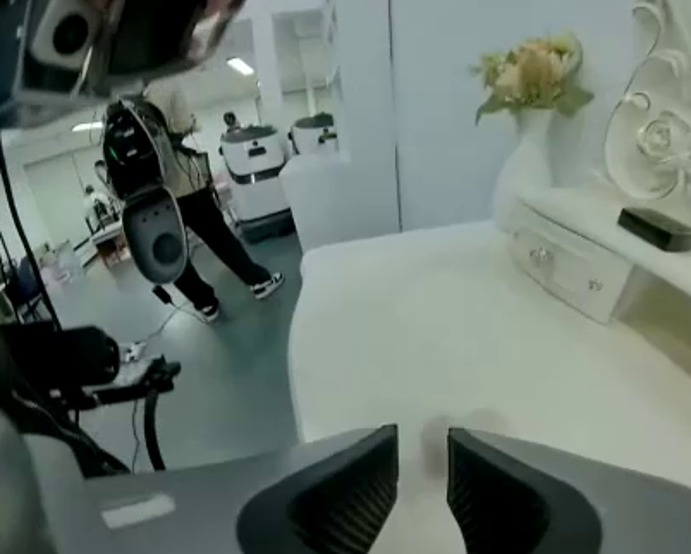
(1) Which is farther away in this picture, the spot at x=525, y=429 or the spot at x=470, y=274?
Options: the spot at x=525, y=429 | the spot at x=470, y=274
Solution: the spot at x=470, y=274
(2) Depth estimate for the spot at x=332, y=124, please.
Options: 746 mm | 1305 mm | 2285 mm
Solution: 2285 mm
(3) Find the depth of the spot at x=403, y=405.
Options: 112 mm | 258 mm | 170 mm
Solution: 170 mm
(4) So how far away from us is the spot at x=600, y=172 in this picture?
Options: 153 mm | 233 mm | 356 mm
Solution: 233 mm
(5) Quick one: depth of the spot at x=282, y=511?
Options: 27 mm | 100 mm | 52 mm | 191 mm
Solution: 52 mm
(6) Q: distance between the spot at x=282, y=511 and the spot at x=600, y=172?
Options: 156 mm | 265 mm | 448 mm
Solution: 448 mm
